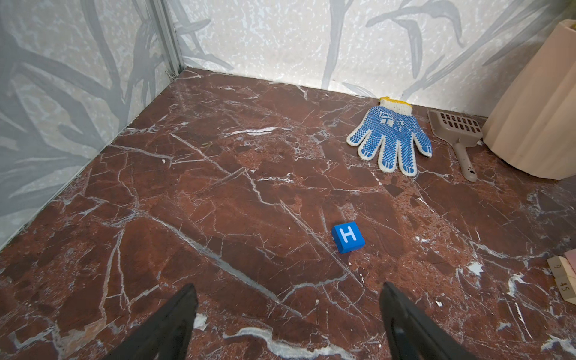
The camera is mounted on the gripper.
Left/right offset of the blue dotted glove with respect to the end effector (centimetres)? Probably 21.7 cm to the right.
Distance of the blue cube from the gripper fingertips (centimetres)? Something like 17.1 cm.
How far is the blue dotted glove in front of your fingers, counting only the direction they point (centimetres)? I'd say 34.7 cm.
